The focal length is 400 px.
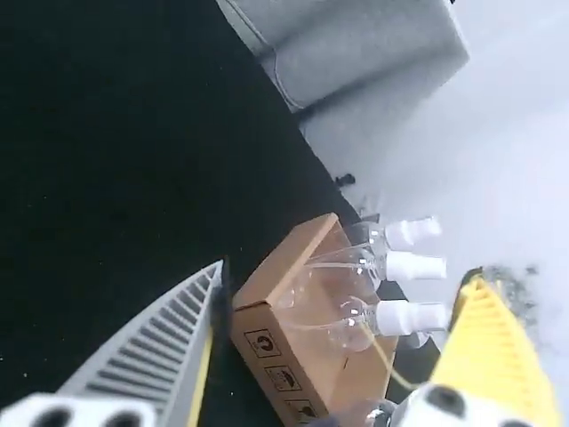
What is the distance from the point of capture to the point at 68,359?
8.51 inches

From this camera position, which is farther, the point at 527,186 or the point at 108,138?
the point at 527,186

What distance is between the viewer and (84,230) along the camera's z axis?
9.78 inches

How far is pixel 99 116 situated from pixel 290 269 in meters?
0.178

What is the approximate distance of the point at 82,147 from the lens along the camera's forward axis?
26.7cm

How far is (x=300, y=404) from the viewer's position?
0.951ft

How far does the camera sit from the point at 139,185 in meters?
0.292

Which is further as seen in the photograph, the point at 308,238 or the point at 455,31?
the point at 455,31

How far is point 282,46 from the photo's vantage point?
62.5cm

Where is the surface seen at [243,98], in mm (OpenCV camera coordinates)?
(-35, -120, 442)

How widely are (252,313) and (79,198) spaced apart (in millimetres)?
135

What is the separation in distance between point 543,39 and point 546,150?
0.364 metres

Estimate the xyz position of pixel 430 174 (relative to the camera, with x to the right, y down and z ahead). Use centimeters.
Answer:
(49.7, -10.7, 129.7)

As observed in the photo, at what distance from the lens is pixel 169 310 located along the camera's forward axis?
0.102 metres

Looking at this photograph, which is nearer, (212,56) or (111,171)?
(111,171)

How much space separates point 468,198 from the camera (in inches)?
46.88

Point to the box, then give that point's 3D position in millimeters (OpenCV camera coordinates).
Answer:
(295, 363), at (14, 106, 276)

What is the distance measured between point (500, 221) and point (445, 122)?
400mm
